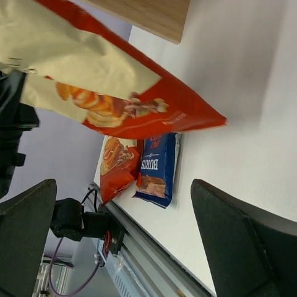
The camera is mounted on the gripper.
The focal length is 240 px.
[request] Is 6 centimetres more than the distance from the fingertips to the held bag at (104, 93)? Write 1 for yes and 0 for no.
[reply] 0
